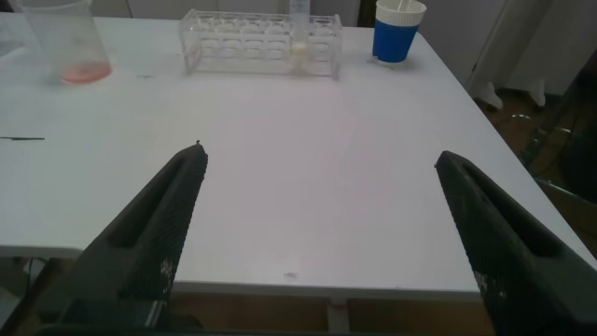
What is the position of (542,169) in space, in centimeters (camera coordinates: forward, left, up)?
(137.4, -113.0, 0.8)

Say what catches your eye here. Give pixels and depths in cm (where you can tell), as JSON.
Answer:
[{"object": "beaker", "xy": [69, 42]}, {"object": "white tube", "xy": [298, 47], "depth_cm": 45.1}]

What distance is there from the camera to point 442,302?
0.822ft

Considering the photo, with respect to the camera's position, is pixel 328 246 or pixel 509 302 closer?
pixel 509 302

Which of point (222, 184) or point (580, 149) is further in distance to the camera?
point (580, 149)

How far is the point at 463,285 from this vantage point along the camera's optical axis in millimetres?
239

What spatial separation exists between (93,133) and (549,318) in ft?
1.404

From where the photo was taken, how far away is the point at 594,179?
1214 millimetres

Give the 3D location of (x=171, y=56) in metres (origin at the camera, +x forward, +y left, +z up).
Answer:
(0.515, 0.214, 0.196)

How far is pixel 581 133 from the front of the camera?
128.4 centimetres

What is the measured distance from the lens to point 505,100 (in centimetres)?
177.0

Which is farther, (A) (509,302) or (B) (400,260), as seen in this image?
(B) (400,260)

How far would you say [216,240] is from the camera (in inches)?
10.32

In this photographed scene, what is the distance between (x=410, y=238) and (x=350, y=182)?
8.2 centimetres

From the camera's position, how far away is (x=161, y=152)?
34.1cm

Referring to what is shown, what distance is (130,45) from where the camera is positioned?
54.5 cm

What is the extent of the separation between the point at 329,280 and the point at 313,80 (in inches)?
12.69

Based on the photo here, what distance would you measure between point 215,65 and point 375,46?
0.878ft
